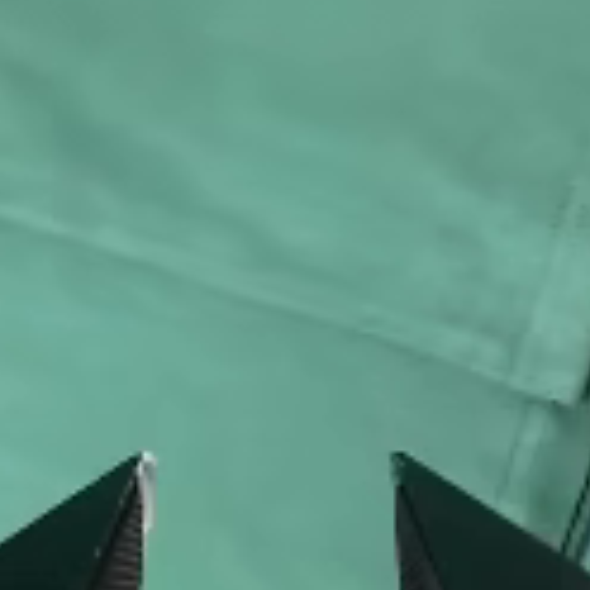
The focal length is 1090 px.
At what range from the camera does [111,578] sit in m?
0.139

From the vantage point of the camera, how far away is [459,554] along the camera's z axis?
129mm

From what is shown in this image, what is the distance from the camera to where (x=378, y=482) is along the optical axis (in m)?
0.339

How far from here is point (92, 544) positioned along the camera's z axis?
131 millimetres

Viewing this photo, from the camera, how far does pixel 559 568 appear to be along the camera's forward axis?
0.124m

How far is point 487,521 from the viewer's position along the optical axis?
0.456 feet

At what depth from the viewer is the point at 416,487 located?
0.151m

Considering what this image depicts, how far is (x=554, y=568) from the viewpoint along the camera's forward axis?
12.4 centimetres

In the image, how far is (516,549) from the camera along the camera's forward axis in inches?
5.08

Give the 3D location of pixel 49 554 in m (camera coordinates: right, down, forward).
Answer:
(-0.029, 0.031, 0.126)
